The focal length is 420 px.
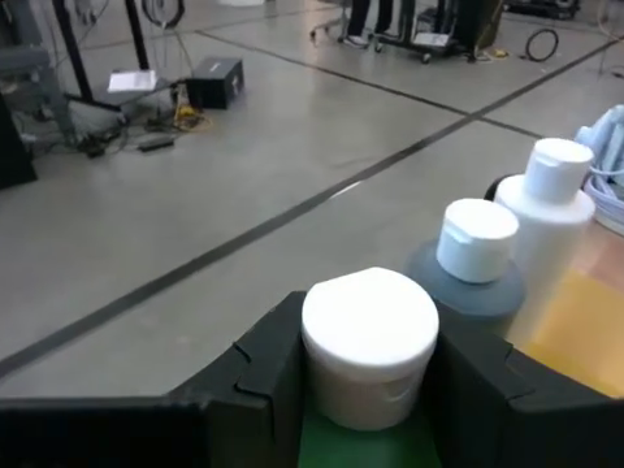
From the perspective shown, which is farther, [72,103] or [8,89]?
[72,103]

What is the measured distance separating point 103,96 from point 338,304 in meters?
3.11

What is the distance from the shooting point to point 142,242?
5.742ft

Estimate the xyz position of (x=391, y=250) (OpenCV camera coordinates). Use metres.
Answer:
(0.324, 0.066, 1.699)

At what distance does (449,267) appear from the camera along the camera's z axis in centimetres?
16.6

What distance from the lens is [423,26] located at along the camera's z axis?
3994 mm

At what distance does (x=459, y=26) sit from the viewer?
3.77 metres

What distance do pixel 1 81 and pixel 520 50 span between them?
417.4 cm

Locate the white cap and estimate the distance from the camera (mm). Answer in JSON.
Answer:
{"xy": [369, 332], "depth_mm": 76}

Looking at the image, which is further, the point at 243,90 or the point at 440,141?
the point at 243,90

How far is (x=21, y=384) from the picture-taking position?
4.027 feet

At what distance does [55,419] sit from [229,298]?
1.50 m

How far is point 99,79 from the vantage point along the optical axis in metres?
2.95

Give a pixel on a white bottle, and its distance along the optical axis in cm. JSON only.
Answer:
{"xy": [547, 215], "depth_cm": 20.9}

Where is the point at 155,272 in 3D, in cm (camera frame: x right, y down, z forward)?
(-59.3, 14.6, 160.6)

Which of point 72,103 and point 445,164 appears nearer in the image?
point 445,164

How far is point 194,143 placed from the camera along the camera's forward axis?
8.069 feet

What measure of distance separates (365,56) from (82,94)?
239.0 cm

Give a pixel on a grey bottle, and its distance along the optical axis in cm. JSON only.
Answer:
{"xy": [473, 267], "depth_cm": 16.0}

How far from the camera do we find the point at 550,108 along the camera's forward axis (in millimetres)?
2861
